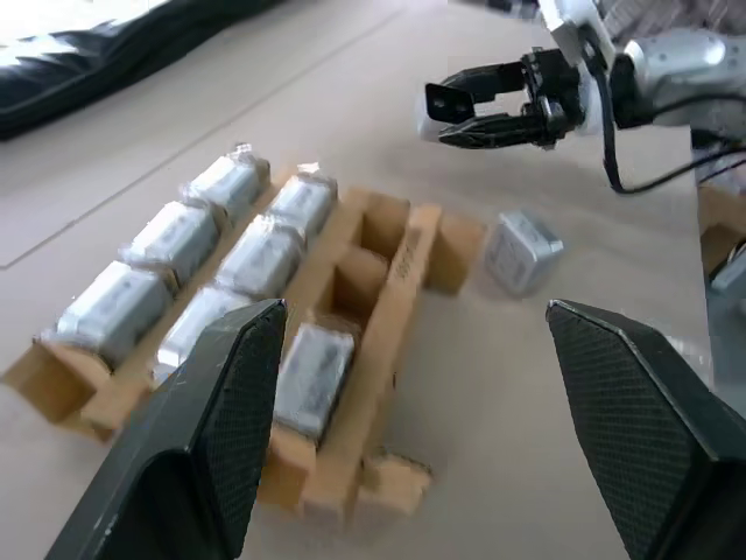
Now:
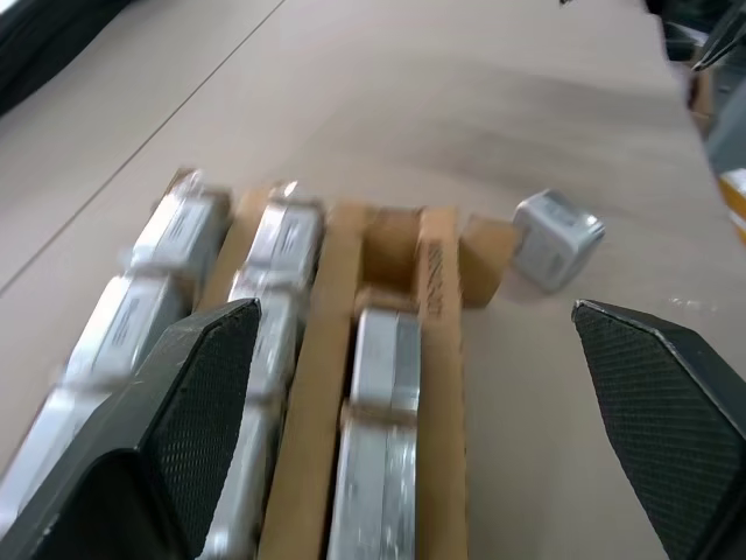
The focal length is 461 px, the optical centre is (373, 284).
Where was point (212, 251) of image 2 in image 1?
[247, 202]
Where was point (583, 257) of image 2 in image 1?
[543, 269]
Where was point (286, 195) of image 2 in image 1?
[310, 172]
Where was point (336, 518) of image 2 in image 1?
[279, 376]
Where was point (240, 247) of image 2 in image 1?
[268, 204]
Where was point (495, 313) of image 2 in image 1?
[463, 303]
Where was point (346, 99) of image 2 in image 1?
[389, 122]
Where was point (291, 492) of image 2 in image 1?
hidden
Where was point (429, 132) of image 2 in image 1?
[451, 158]
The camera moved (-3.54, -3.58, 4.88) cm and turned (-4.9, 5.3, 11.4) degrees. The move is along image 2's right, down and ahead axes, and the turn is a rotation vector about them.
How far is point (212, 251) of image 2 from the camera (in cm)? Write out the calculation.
Match in image 1: (247, 202)
Lens distortion: small
Corrected for the turn = (247, 202) rotated by (4.9, -5.3, -11.4) degrees = (179, 190)
Shift in y = 190 - 251 = -61 px
Pixels from centre = 190 - 284 = -94 px
Depth = (focal length · move down - pixels from centre · move ahead) / shift = (461 · (-3.58) - (-94) · 4.88) / (-61) = (-1650.38 - (-458.72)) / (-61) = -1191.66 / (-61) = 19.5 cm
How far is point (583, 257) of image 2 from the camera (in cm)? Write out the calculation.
Match in image 1: (543, 269)
Lens distortion: small
Corrected for the turn = (543, 269) rotated by (4.9, -5.3, -11.4) degrees = (488, 202)
Shift in x = 488 - 583 = -95 px
Pixels from centre = 488 - 373 = 115 px
Depth = (focal length · move right - pixels from centre · move ahead) / shift = (461 · (-3.54) - 115 · 4.88) / (-95) = (-1631.94 - 561.2) / (-95) = -2193.14 / (-95) = 23.1 cm
